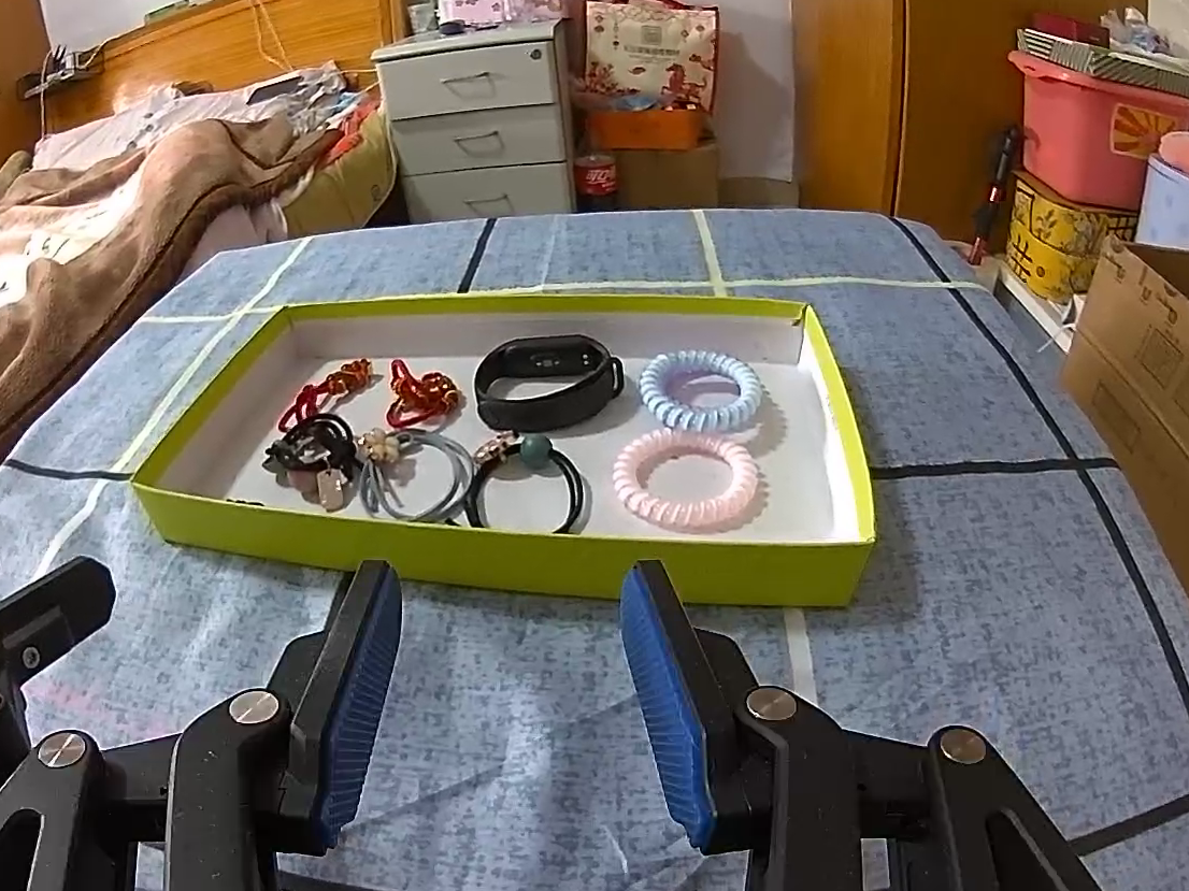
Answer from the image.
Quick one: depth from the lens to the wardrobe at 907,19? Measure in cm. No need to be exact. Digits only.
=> 76
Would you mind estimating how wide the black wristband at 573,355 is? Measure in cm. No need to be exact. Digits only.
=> 7
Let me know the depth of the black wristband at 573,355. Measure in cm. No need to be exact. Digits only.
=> 31
